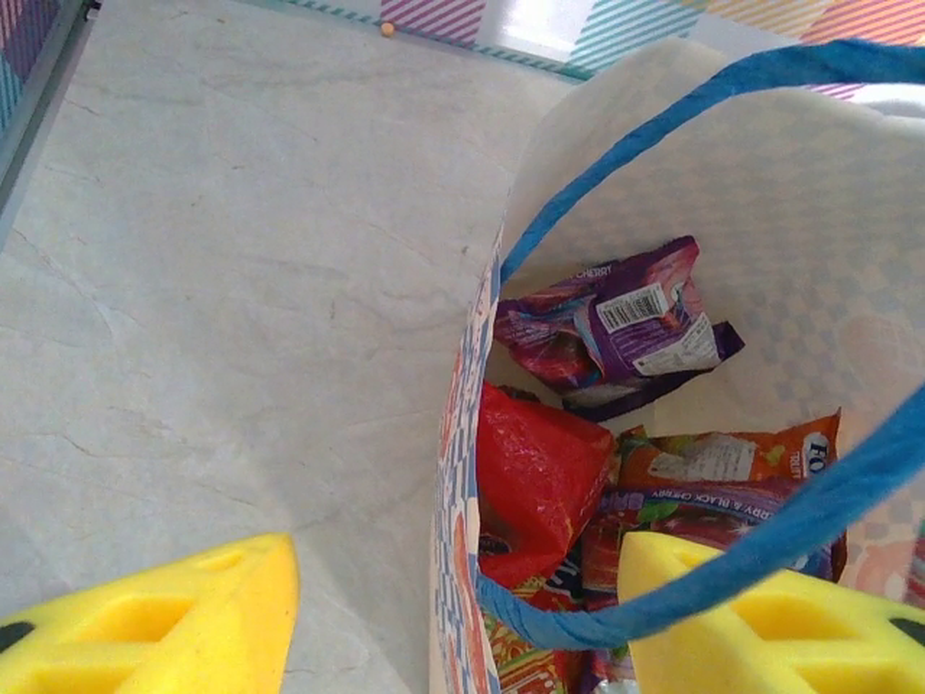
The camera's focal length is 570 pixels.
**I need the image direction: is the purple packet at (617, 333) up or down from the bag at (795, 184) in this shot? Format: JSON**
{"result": "down"}

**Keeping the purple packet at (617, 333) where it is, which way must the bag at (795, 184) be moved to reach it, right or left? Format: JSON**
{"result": "left"}

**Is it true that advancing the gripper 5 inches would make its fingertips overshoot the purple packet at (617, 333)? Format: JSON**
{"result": false}

